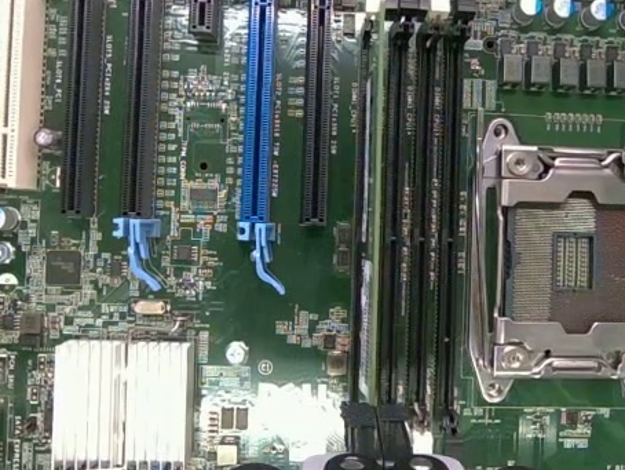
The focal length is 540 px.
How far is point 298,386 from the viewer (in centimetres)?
19.6

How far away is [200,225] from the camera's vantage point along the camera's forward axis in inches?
7.73

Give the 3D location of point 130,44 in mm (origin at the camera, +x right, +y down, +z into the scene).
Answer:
(-64, -67, 192)

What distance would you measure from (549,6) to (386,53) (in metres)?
0.066

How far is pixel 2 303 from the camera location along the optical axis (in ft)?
0.646

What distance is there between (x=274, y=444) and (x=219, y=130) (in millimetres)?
114

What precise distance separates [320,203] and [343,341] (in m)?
0.050

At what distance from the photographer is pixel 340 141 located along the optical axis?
7.71 inches

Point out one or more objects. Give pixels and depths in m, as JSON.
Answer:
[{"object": "ram", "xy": [376, 214], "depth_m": 0.170}]

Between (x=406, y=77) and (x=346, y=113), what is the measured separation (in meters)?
0.026

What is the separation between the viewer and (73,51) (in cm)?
19.0

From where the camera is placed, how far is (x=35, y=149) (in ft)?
0.630

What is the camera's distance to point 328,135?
0.641 feet

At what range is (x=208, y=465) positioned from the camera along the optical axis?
197mm

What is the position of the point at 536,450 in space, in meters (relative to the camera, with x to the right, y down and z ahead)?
(0.083, 0.079, 0.196)
